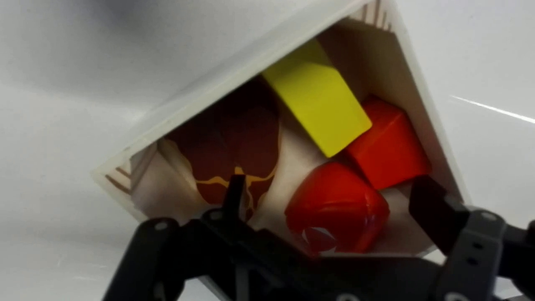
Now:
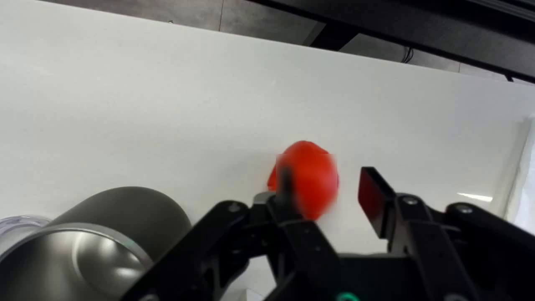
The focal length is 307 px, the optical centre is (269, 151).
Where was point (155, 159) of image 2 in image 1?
out of view
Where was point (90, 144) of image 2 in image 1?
out of view
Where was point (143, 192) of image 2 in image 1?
out of view
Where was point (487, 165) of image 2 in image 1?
out of view
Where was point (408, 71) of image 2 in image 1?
out of view
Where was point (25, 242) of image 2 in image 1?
out of view
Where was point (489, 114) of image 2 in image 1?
out of view
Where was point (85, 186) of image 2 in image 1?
out of view
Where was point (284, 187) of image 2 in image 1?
on the gripper
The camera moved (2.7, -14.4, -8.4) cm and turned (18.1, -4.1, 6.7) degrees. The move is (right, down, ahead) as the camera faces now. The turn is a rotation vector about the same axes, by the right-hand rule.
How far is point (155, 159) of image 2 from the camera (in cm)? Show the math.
Same point in image 1: out of view, so can't triangulate
Depth by eye ≈ 24.5 cm
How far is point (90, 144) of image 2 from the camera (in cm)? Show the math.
Same point in image 1: out of view, so can't triangulate
Depth by eye ≈ 23.9 cm
